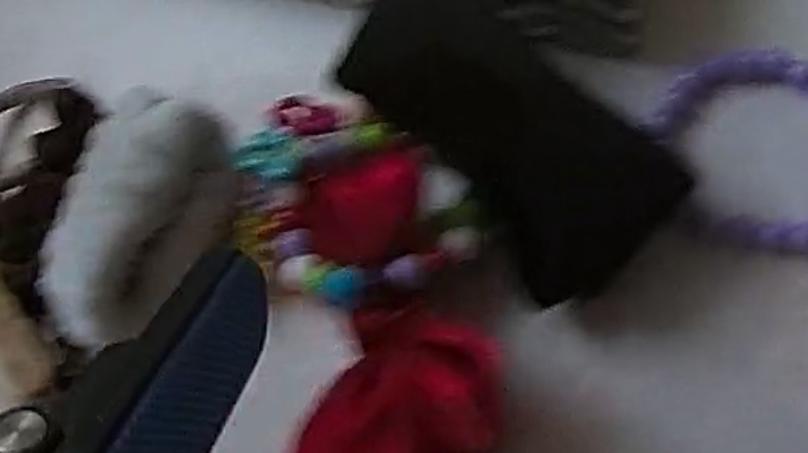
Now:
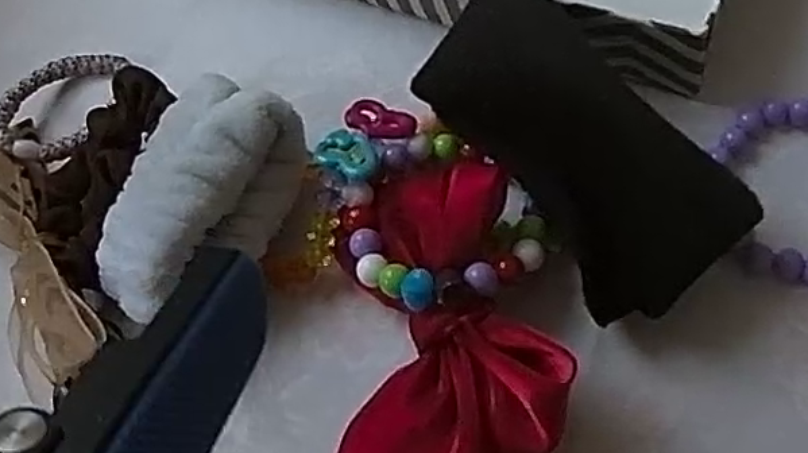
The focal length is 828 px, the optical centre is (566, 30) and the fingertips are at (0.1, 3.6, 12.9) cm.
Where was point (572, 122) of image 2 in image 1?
[486, 102]
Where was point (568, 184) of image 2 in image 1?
[489, 165]
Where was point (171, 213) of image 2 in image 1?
[106, 231]
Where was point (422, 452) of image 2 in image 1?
out of view
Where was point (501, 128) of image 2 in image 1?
[420, 113]
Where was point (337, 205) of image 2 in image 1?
[268, 208]
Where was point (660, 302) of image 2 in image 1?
[594, 283]
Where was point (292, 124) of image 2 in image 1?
[217, 129]
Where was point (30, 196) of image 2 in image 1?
out of view
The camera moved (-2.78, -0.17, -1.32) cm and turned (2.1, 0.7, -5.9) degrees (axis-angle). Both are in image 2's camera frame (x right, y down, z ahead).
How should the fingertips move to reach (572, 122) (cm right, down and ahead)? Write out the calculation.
Same point in image 1: (486, 102)
Lens distortion: small
With the camera's turn undone = (486, 102) rotated by (-2.1, -0.7, 5.9) degrees = (467, 124)
Disparity in x = 467 - 572 = -105 px
Pixels from centre = 467 - 566 = -99 px
Depth = (focal length * move right - pixels from centre * move ahead) / disparity = (828 * (-2.78) - (-99) * (-1.32)) / (-105) = (-2301.84 - 130.68) / (-105) = -2432.52 / (-105) = 23.2 cm
Right of the camera = (x - centre x) * depth / focal length = (572 - 566) * 23.2 / 828 = 0.2 cm
Down from the camera = (y - centre y) * depth / focal length = (122 - 30) * 23.2 / 828 = 2.6 cm
From the fingertips = (right, down, depth) - fingertips = (0.2, 2.6, 23.2) - (0.1, 3.6, 12.9) = (0.1, -1.0, 10.3) cm
Between the fingers? no
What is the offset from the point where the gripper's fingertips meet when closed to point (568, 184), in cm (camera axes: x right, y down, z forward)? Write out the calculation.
Same point in image 1: (489, 165)
Lens distortion: small
With the camera's turn undone = (489, 165) rotated by (-2.1, -0.7, 5.9) degrees = (463, 187)
Disparity in x = 463 - 568 = -105 px
Pixels from centre = 463 - 566 = -103 px
Depth = (focal length * move right - pixels from centre * move ahead) / disparity = (828 * (-2.78) - (-103) * (-1.32)) / (-105) = (-2301.84 - 135.96) / (-105) = -2437.8 / (-105) = 23.2 cm
Right of the camera = (x - centre x) * depth / focal length = (568 - 566) * 23.2 / 828 = 0.1 cm
Down from the camera = (y - centre y) * depth / focal length = (184 - 30) * 23.2 / 828 = 4.3 cm
From the fingertips = (right, down, depth) - fingertips = (0.1, 4.3, 23.2) - (0.1, 3.6, 12.9) = (0.0, 0.7, 10.3) cm
Between the fingers? no
